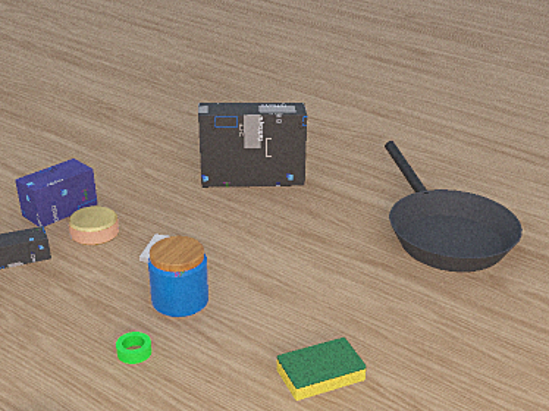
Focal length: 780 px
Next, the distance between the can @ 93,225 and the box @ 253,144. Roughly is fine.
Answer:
1 ft
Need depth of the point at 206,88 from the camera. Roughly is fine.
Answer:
7 ft
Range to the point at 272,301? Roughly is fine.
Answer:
4 ft
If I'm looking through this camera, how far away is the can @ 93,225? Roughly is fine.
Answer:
5 ft
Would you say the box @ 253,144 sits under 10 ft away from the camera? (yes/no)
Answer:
yes
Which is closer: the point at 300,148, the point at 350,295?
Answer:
the point at 350,295
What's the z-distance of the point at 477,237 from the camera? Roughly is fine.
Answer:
5 ft
